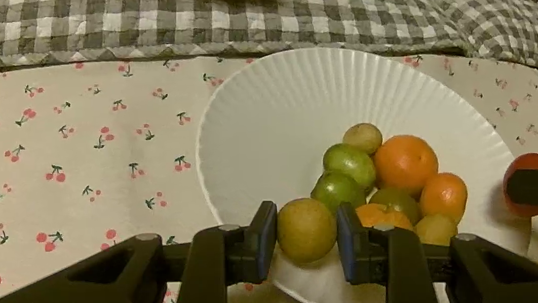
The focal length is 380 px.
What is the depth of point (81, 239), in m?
0.173
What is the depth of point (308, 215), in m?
0.145
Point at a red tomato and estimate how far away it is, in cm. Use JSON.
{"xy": [527, 210], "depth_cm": 16.9}
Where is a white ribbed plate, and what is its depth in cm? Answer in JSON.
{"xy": [268, 125], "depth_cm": 23.7}
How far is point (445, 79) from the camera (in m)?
0.357
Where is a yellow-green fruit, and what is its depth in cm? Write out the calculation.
Position in the image: (307, 230)
Edges: (306, 198), (306, 263)
Apparent size = 263 − 198 = 65 px
Actual size ≈ 2.6 cm
Depth = focal length × actual size / apparent size = 380 × 2.6 / 65 = 15.2 cm
